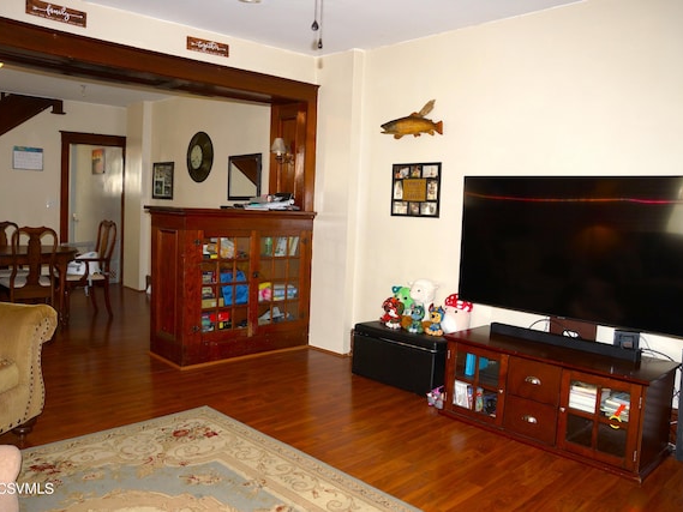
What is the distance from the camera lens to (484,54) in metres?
4.13

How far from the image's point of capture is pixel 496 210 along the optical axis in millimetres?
3767

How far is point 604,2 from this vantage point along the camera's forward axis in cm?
350

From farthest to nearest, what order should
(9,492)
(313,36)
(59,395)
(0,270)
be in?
(0,270) > (313,36) > (59,395) > (9,492)

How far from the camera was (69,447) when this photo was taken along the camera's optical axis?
292 centimetres

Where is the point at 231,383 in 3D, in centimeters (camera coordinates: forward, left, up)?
(414, 81, -93)

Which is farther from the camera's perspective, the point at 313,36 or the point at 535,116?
the point at 313,36

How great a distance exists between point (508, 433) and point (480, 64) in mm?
2560

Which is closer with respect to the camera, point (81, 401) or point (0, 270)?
point (81, 401)

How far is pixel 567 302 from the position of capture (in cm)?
344

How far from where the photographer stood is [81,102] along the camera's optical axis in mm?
7846

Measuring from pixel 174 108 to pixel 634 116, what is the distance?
564cm

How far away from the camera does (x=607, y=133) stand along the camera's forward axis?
350cm

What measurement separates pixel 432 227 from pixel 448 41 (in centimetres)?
142

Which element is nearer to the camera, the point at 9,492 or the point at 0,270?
the point at 9,492

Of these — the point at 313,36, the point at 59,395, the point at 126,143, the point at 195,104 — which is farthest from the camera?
the point at 126,143

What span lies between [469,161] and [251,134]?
2717 mm

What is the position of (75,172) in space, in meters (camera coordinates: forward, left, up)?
(8.13, 3.83, 1.21)

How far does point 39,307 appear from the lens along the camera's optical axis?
2971mm

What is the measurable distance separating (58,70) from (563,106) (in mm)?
3639

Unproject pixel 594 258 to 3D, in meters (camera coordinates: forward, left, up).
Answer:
(3.32, -1.46, -0.01)

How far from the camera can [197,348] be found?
450 centimetres

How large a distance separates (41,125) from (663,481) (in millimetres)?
7848
